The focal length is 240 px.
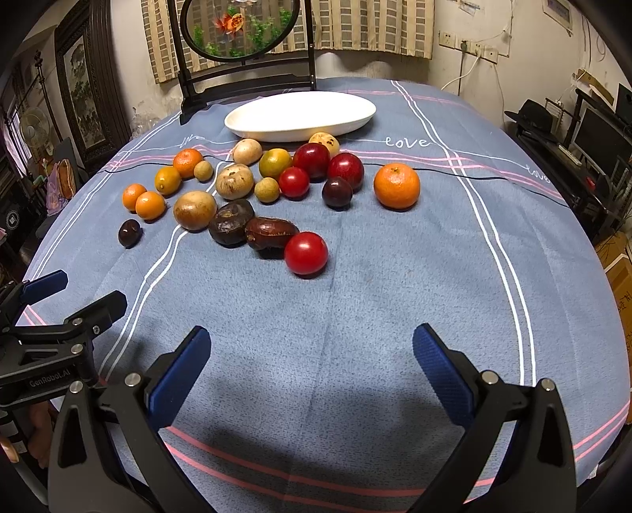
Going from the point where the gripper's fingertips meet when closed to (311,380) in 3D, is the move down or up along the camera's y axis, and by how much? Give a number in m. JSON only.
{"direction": "down", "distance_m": 0.035}

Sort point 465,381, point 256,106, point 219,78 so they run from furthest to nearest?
1. point 219,78
2. point 256,106
3. point 465,381

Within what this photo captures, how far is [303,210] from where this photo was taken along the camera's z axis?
230 millimetres

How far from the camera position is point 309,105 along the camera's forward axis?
16.76 inches

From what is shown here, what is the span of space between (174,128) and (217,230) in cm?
49.2

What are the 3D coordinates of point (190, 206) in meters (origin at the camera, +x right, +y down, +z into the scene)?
(-0.116, -0.049, 0.207)

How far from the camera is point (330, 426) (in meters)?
0.11

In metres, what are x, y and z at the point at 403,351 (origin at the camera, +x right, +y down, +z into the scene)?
(0.057, 0.059, 0.137)

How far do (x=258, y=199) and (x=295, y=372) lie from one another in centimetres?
17.3

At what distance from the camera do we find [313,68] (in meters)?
0.45

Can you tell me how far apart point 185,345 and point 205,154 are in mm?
321

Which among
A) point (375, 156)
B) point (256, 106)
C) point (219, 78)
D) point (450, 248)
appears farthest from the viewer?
point (219, 78)

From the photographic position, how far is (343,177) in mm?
229

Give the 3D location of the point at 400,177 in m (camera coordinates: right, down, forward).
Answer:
(0.080, -0.073, 0.203)

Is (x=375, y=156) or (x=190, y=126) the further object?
(x=190, y=126)

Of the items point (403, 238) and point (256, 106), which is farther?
point (256, 106)

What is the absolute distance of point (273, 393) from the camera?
0.411 feet

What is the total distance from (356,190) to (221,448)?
0.25m

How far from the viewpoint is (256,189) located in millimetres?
233

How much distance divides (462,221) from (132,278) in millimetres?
329

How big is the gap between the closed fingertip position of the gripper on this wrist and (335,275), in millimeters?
57

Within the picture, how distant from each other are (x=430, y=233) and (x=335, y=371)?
0.14 m

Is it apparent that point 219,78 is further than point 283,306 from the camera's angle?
Yes

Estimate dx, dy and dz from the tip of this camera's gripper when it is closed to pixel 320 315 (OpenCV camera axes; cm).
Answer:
(0.4, 0.2, 2.9)

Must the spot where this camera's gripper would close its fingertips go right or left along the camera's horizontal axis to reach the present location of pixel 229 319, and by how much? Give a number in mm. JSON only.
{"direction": "left", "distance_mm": 59}

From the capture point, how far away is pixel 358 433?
0.350ft

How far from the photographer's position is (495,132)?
357mm
